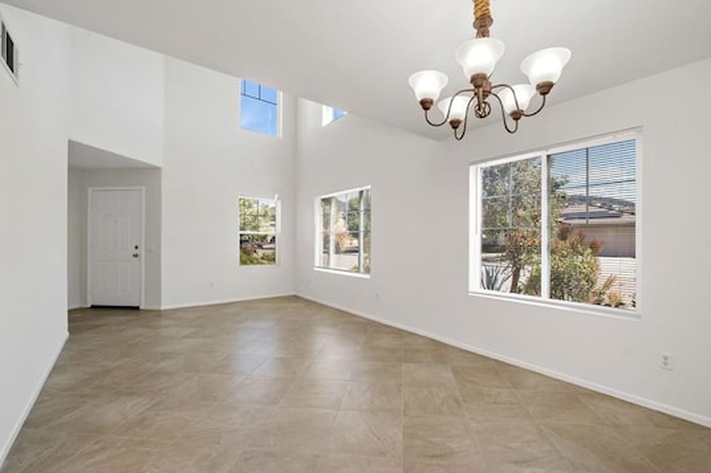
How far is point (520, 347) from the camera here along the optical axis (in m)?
3.20

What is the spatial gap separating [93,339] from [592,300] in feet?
17.6

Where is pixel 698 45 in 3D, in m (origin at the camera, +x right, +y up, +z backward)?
(2.15, 1.19, -2.02)

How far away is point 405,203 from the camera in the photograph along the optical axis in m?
4.58

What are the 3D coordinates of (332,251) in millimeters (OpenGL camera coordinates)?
(-420, -282, -6431)

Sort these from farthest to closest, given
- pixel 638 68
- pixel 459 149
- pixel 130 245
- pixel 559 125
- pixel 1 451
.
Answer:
pixel 130 245 → pixel 459 149 → pixel 559 125 → pixel 638 68 → pixel 1 451

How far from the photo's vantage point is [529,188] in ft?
10.8

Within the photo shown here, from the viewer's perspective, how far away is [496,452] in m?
1.88

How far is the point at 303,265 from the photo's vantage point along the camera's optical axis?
7.10m

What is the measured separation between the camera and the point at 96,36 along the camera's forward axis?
183 inches

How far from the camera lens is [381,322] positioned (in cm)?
496

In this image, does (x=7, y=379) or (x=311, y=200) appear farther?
(x=311, y=200)

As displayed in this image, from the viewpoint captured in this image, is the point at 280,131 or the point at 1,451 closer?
the point at 1,451

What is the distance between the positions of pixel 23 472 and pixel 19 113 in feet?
6.82

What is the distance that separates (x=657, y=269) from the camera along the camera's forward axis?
2355mm

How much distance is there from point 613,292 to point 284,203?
6.02m

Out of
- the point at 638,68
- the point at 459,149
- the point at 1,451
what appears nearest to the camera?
the point at 1,451

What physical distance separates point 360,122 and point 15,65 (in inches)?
157

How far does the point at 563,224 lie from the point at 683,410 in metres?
1.58

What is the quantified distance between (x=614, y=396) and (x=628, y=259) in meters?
1.09

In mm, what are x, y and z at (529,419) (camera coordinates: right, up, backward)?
(1194, -1250, -2225)

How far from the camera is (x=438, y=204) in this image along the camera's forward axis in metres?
4.09

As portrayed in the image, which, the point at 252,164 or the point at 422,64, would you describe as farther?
the point at 252,164
